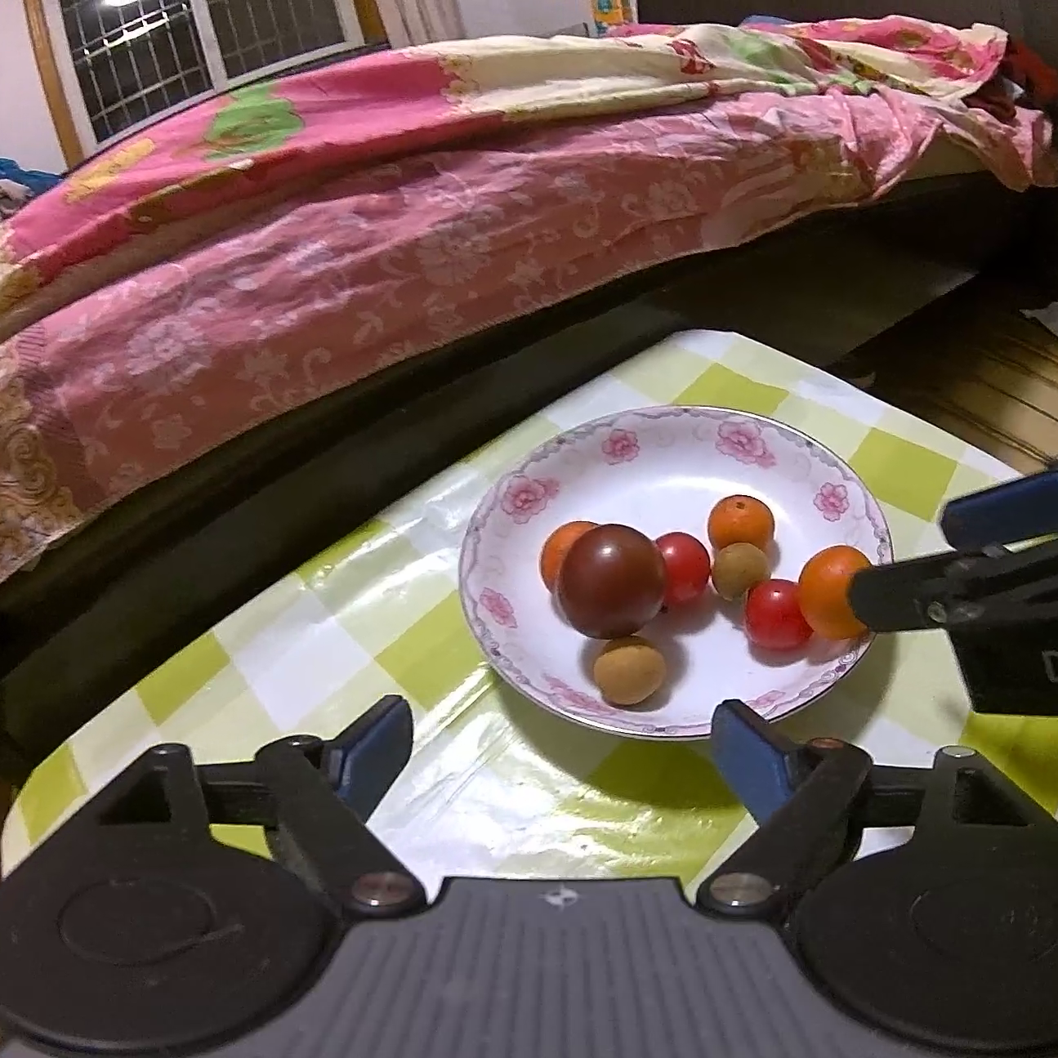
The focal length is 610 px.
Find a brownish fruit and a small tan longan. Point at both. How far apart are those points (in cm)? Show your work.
Brownish fruit: pixel (612, 572), depth ≈ 21.2 cm
Small tan longan: pixel (630, 664), depth ≈ 21.1 cm
Gap in the image plane ≈ 3.3 cm
Depth gap = 21.2 - 21.1 = 0.1 cm
Straight-line distance = √(gap in the image plane² + depth gap²) = √(3.3² + 0.1²) = 3.3 cm
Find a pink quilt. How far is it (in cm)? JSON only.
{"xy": [408, 247], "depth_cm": 28.2}
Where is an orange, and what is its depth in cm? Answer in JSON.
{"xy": [825, 579], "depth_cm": 19.2}
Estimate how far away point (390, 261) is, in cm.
28.1
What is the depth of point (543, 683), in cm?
21.6
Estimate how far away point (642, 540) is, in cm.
21.9
